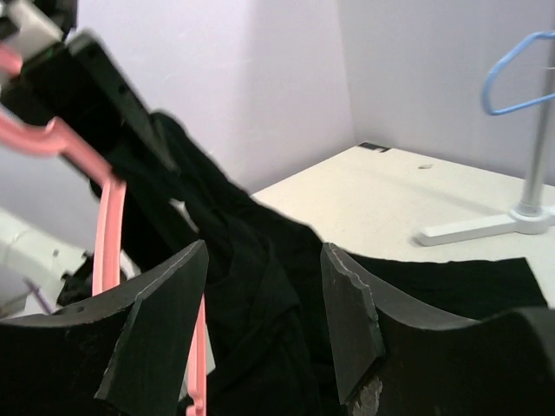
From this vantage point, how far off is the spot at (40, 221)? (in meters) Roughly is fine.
Around 0.72m.
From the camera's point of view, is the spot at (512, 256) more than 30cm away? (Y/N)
Y.
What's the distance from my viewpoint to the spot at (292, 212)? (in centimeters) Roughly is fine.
Around 78cm.
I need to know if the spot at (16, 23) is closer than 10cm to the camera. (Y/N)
N.
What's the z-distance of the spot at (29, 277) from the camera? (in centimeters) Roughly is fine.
Around 46cm.
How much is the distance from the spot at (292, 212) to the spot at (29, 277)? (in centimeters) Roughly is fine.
Around 50cm.
